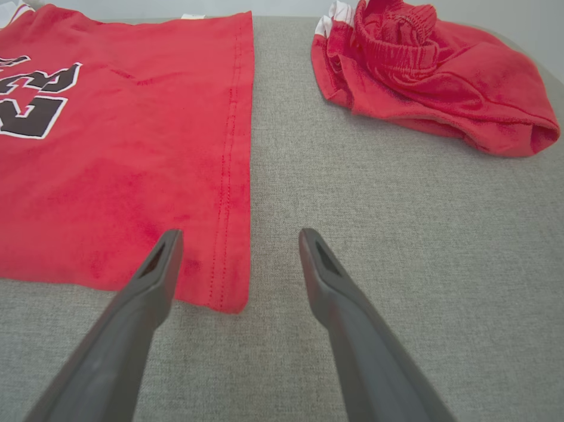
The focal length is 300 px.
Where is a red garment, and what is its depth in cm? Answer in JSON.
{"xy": [425, 74], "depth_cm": 19.4}
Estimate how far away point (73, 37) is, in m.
0.265
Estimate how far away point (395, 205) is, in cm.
17.6
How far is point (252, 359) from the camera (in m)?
0.137
